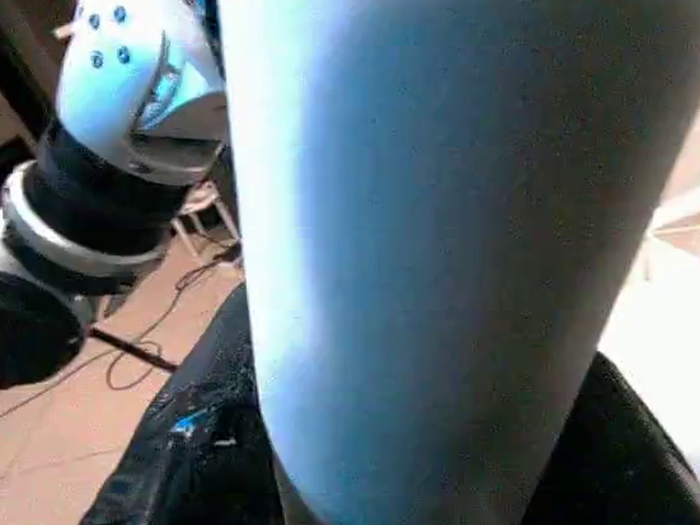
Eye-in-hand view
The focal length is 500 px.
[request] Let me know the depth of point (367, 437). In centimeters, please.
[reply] 6.2 cm
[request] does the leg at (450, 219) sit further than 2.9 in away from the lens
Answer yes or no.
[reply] No
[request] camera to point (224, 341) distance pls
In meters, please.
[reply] 0.084 m
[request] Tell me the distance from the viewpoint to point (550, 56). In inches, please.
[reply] 1.5 in
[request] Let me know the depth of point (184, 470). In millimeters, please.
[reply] 64 mm
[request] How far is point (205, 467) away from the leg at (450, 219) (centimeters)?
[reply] 4.7 cm
